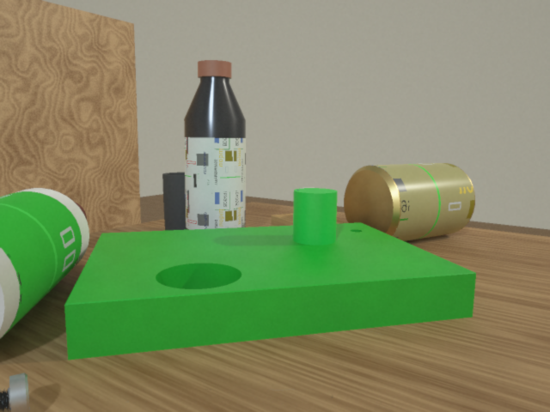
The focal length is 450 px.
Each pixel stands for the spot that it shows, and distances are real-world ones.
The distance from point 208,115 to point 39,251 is 19.4 cm.
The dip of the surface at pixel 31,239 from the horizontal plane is 60 degrees.
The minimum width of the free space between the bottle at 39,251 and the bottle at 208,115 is 8.5 cm.
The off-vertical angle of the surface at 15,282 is 8 degrees.
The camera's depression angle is 9 degrees.
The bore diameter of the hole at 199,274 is 4.5 cm.
